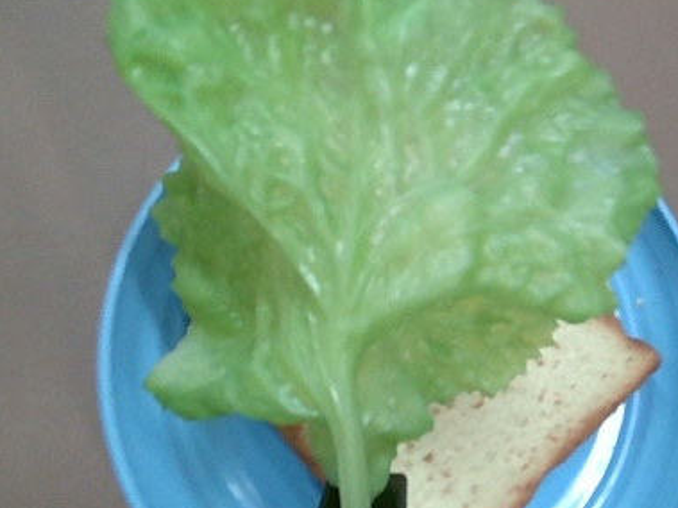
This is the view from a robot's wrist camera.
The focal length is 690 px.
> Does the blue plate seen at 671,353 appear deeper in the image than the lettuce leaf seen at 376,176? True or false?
True
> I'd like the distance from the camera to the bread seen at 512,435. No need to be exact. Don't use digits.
Twenty-two centimetres
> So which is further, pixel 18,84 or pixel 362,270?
Pixel 18,84
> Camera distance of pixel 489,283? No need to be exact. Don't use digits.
Twelve centimetres
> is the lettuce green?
yes, the lettuce is green.
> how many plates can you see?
there is one plate.
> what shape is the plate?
the plate is round.
